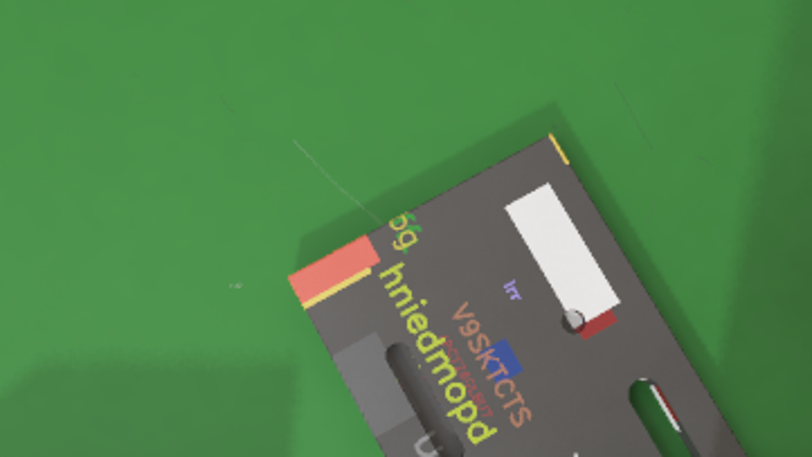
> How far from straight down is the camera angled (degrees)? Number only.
12
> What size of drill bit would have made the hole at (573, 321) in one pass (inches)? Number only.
0.3
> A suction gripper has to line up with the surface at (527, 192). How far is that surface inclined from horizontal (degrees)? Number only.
0
